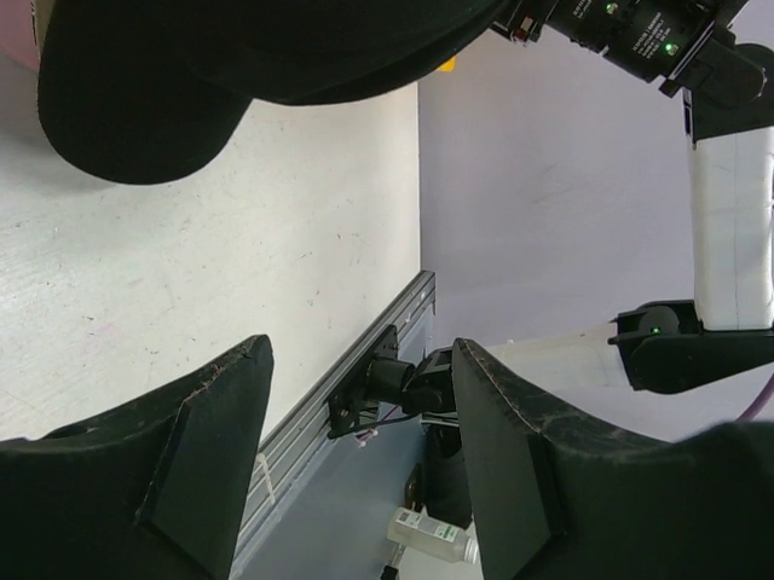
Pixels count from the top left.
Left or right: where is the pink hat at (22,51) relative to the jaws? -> left
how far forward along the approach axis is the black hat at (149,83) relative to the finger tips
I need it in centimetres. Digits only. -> 10.5
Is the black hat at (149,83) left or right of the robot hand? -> left
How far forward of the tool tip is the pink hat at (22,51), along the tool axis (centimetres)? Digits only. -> 15.5
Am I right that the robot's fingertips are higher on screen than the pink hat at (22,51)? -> no
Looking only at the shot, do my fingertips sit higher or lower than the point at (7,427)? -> higher
